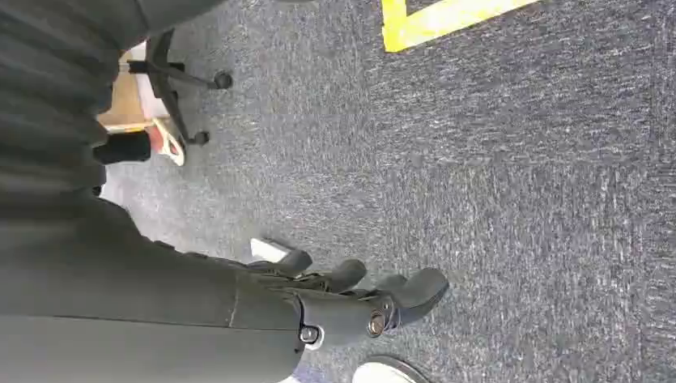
> The point at (602, 342) and the point at (384, 129): which one is nearer to the camera?
The point at (602, 342).
> Depth estimate for the point at (575, 108), please.
~57.6 cm.
> How far from the camera would you say the point at (482, 108) is?
~68.3 cm.
